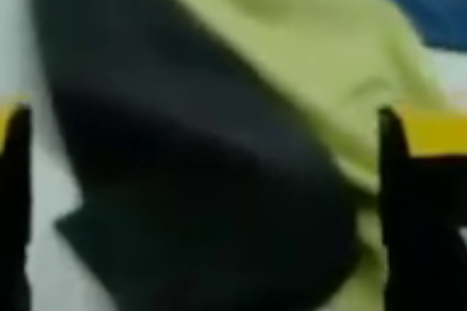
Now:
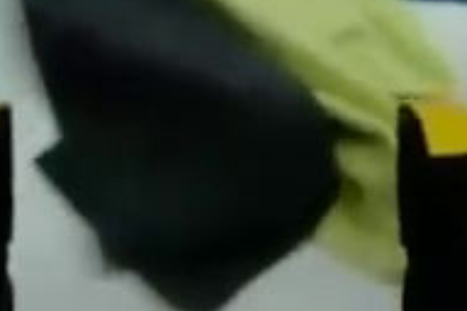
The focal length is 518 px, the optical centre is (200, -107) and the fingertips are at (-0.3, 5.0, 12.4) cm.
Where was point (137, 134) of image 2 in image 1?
[152, 190]
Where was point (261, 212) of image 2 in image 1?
[276, 281]
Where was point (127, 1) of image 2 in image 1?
[140, 44]
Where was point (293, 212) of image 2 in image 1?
[308, 282]
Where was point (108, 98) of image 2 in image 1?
[124, 150]
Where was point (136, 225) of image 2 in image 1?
[150, 286]
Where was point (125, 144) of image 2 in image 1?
[140, 199]
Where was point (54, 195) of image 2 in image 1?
[70, 256]
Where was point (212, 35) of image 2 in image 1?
[225, 82]
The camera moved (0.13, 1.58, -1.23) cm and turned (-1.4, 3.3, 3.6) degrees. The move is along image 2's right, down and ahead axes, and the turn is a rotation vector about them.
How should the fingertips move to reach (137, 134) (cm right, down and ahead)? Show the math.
In image 1: (152, 190)
Lens distortion: too large to triangulate
Depth by eye ≈ 18.5 cm
Right of the camera ≈ -2.5 cm
Down from the camera ≈ 9.4 cm
From the fingertips = (right, down, depth) - fingertips = (-2.5, 9.4, 18.5) - (-0.3, 5.0, 12.4) = (-2.2, 4.4, 6.1) cm
Would the fingertips close on that exact spot? no
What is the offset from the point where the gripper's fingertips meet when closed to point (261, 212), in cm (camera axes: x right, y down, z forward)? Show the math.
In image 1: (276, 281)
Lens distortion: too large to triangulate
Depth by eye ≈ 16.9 cm
Right of the camera ≈ 2.3 cm
Down from the camera ≈ 12.1 cm
From the fingertips = (right, down, depth) - fingertips = (2.3, 12.1, 16.9) - (-0.3, 5.0, 12.4) = (2.6, 7.1, 4.5) cm
Would the fingertips close on that exact spot? no
